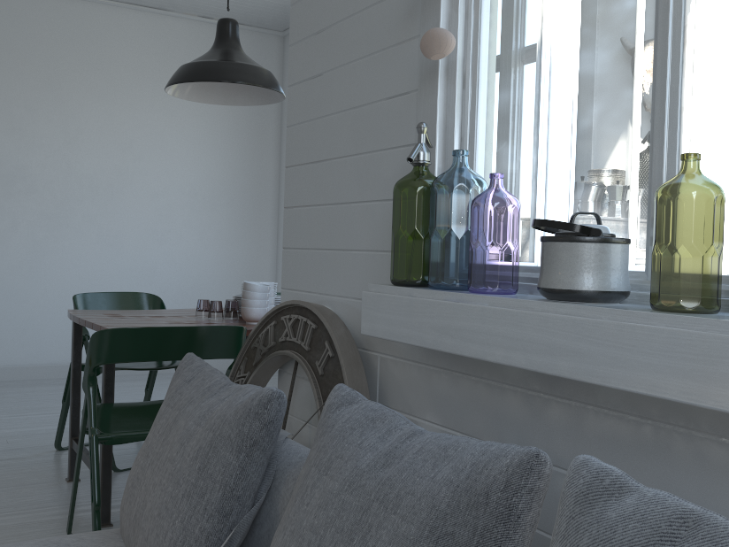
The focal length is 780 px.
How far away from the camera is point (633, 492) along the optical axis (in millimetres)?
996

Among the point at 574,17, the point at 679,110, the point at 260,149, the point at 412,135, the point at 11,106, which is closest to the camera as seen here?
the point at 679,110

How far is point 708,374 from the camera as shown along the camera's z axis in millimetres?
1184

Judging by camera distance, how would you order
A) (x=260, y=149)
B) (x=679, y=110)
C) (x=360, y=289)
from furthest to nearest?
(x=260, y=149), (x=360, y=289), (x=679, y=110)

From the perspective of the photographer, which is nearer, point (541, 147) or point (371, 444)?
point (371, 444)

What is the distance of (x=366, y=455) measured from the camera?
1431 millimetres

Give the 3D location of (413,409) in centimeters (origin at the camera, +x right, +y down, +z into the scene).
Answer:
(13, 37, 214)

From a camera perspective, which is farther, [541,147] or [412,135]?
[412,135]

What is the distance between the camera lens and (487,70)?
2.00 m

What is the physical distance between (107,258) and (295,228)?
538 cm

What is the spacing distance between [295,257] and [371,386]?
0.66 metres

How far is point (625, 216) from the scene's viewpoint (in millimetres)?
1615

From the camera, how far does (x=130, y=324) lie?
3710mm

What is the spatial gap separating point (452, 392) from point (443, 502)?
784mm

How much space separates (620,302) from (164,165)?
22.7 feet

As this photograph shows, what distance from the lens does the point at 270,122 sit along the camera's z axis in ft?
27.8

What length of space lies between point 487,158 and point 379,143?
0.43 m

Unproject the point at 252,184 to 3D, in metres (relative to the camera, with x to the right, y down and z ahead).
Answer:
(-1.21, -0.96, 8.41)

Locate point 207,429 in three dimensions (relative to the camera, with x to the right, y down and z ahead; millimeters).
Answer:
(-363, 361, 1811)

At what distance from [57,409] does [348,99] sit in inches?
180

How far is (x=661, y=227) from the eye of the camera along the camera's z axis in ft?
25.6

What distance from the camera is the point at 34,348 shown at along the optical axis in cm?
735
